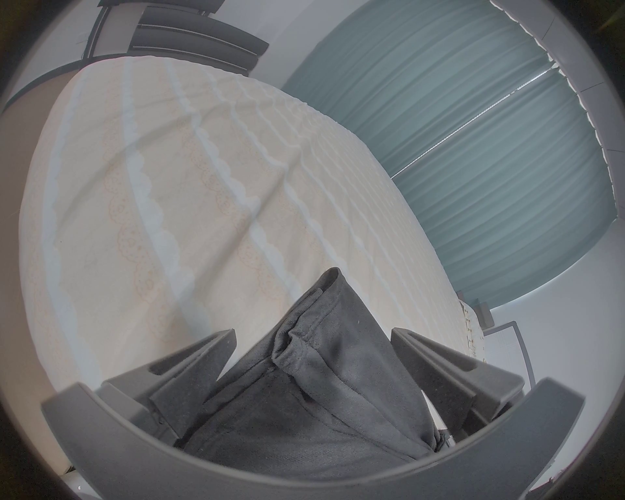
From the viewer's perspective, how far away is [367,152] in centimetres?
85.7

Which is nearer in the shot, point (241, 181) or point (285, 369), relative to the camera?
point (285, 369)

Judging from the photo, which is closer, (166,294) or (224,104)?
(166,294)

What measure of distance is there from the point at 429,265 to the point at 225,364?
755 millimetres

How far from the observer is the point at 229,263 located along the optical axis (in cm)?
11.4

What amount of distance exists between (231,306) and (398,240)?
0.44m

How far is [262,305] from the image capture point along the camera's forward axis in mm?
119

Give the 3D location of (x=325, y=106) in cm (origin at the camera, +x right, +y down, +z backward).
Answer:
(13.6, -153.8, -145.8)

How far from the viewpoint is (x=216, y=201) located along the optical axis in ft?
0.41

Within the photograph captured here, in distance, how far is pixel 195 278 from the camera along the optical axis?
0.09 m

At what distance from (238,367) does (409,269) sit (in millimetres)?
420

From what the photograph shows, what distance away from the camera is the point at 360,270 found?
226mm

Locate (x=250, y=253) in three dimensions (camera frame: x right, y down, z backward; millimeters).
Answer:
(-50, 2, -130)

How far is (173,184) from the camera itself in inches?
4.10

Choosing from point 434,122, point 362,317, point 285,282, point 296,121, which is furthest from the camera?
point 434,122

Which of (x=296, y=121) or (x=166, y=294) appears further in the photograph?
(x=296, y=121)

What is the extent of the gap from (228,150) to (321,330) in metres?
0.20

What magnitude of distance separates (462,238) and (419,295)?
4.610ft

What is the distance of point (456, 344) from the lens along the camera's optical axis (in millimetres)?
480

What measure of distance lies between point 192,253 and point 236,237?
0.04 m

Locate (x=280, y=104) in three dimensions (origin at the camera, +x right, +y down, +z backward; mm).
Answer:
(-80, -366, -337)

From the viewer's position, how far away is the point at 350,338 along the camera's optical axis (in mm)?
146

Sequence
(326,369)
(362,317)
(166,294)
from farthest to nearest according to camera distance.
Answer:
(362,317)
(326,369)
(166,294)
